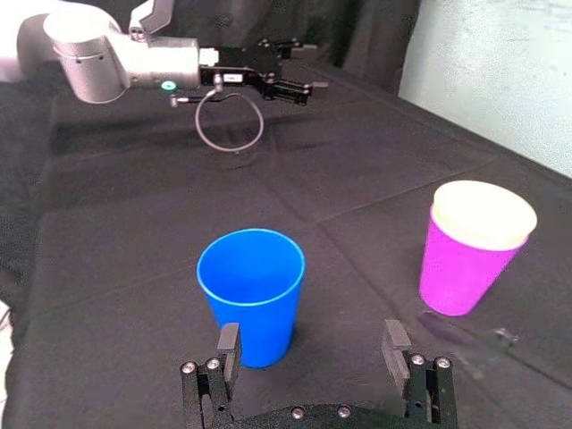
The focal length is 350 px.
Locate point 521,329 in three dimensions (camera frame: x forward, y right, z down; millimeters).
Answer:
(270, 179, 85)

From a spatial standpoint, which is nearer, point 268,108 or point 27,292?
point 27,292

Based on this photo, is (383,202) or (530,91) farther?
(530,91)

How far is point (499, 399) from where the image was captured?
228 mm

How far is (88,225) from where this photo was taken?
36.6cm

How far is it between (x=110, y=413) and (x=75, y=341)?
0.224 feet

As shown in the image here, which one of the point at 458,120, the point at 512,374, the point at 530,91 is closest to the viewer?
the point at 512,374

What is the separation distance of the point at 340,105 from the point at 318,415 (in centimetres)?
59.3

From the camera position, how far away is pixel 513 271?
1.041ft

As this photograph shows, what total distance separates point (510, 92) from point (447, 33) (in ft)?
0.747

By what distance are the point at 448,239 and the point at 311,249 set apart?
0.136 meters

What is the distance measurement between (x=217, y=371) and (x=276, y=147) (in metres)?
0.396

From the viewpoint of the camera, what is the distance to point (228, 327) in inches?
6.73

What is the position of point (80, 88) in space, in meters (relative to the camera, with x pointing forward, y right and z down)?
(0.386, -0.231, -0.145)

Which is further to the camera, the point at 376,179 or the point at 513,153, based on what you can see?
the point at 513,153

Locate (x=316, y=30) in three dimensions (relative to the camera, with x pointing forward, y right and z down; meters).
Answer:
(0.855, 0.067, -0.463)

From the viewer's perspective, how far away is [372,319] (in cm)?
27.7

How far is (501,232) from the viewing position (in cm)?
21.6

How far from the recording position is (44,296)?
0.293 metres

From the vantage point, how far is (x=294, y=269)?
22.8 centimetres

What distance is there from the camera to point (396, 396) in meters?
0.229

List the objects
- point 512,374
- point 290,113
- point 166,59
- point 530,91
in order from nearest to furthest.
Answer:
point 512,374, point 166,59, point 290,113, point 530,91

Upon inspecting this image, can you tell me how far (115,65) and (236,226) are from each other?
0.222m
